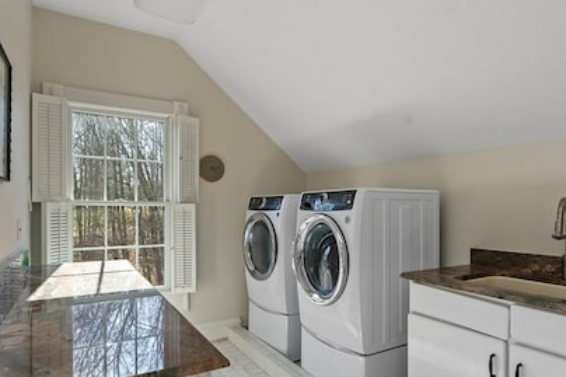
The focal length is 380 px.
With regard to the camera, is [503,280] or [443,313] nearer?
[443,313]

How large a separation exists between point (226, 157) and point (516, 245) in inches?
96.4

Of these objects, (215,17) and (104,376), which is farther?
(215,17)

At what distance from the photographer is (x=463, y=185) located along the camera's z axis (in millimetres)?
2497

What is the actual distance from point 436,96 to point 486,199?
726 millimetres

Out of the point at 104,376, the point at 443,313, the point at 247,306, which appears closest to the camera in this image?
the point at 104,376

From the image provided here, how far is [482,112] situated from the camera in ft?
7.07

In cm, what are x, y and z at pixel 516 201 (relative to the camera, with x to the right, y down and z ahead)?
(137, 8, 218)

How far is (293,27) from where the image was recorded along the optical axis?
2399 millimetres

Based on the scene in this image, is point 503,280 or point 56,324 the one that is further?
point 503,280

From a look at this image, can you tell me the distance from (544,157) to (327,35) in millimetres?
1416

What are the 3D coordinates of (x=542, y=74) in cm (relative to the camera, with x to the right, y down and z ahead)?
(124, -54, 178)

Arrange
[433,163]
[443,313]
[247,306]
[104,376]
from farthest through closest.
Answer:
[247,306] → [433,163] → [443,313] → [104,376]

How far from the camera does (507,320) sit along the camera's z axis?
1.49 m

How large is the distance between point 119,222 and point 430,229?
2442 millimetres

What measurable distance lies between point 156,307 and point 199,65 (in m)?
2.77

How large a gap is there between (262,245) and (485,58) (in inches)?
81.6

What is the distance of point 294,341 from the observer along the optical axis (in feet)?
9.23

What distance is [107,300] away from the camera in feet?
4.21

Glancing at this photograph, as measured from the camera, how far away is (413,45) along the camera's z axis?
2.02 metres

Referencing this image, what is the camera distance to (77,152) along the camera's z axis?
3105 millimetres

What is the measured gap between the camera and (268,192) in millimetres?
3785

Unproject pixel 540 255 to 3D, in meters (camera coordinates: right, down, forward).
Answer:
(1.40, 0.37, 2.00)
